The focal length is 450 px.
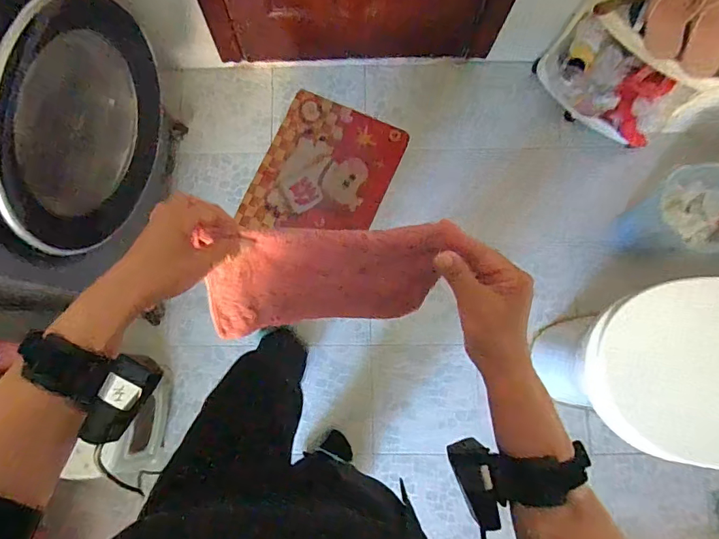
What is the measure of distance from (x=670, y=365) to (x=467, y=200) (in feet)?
2.441

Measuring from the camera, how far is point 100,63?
76.4 cm

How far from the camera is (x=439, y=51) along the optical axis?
1.354 metres

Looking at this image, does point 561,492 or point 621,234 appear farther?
point 621,234

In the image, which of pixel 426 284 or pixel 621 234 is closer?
pixel 426 284

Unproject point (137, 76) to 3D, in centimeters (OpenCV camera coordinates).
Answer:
(-45.2, -39.2, 87.4)

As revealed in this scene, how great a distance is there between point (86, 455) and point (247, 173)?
0.870 metres

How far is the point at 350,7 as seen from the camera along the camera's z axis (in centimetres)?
126.8

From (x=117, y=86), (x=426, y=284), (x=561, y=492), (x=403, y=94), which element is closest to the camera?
(x=561, y=492)

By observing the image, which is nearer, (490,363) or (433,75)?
(490,363)

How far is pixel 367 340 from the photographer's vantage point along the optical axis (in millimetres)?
1270

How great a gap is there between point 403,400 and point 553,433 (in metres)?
0.920

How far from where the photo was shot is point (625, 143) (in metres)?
1.386

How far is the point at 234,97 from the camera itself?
4.602 ft

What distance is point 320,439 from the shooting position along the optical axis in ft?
3.984

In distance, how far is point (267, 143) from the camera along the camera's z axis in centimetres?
140.0

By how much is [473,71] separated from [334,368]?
0.978m

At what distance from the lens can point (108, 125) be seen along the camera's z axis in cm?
82.8

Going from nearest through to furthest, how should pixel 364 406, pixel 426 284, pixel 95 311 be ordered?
pixel 95 311 → pixel 426 284 → pixel 364 406

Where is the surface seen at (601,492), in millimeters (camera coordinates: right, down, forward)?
(669, 623, 1308)

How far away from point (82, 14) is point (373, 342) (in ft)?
3.219

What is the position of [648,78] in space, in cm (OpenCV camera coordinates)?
(72.5, -48.4, 119.9)

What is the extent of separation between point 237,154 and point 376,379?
0.814m
